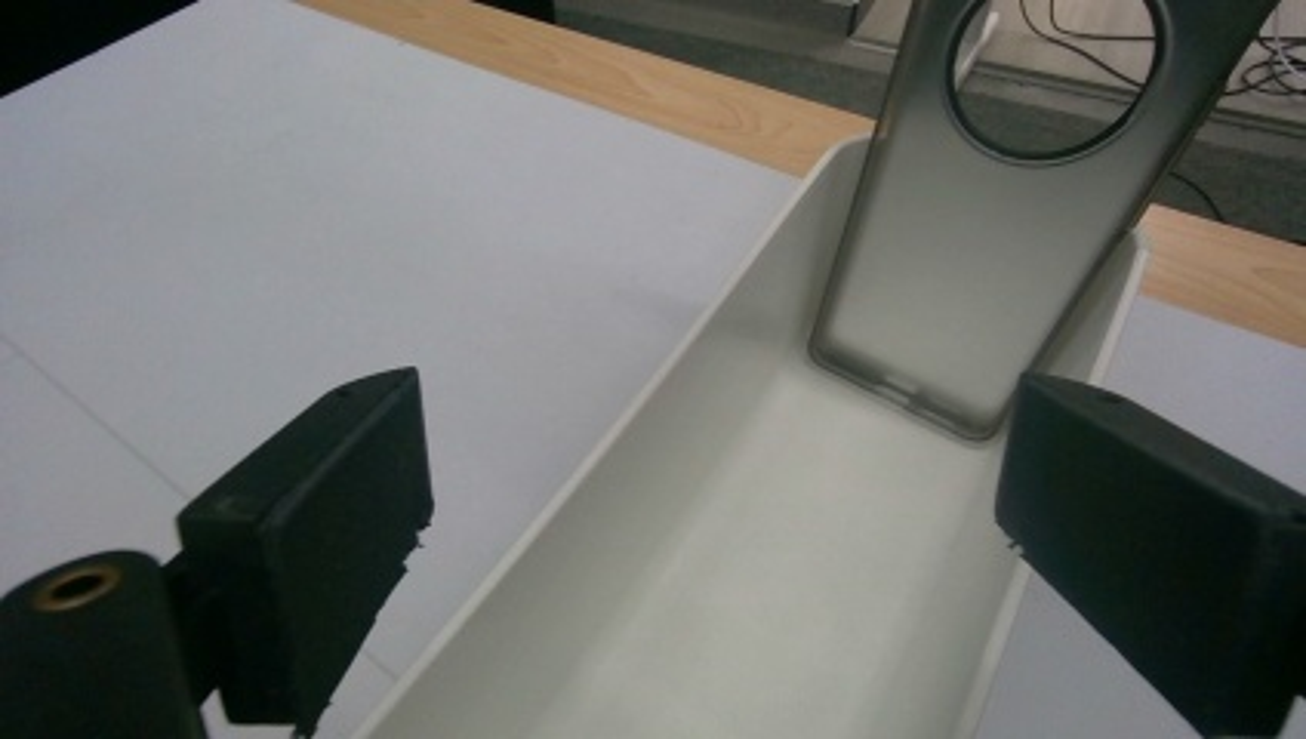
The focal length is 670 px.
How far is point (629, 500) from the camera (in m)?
0.200
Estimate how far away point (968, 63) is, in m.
1.510
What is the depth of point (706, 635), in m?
0.225
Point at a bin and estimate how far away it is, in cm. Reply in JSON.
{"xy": [617, 463], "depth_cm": 17.8}
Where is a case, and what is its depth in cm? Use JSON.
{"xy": [990, 260], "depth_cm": 22.2}
